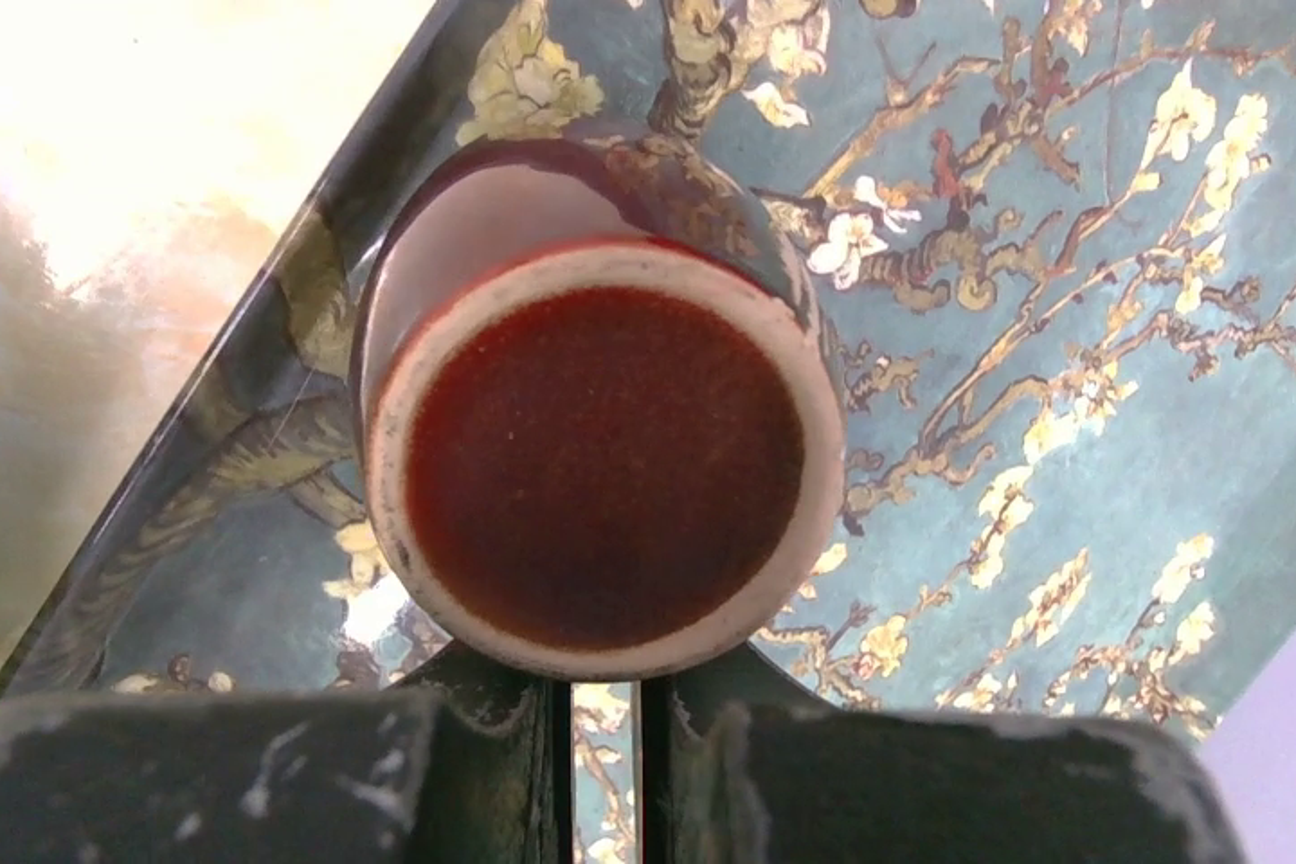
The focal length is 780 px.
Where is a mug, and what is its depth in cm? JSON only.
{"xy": [596, 386], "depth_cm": 7.1}
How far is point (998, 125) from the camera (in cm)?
17.1
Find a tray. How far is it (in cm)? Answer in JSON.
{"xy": [1073, 180], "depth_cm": 18.3}
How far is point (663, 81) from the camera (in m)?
0.146
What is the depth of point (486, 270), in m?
0.069
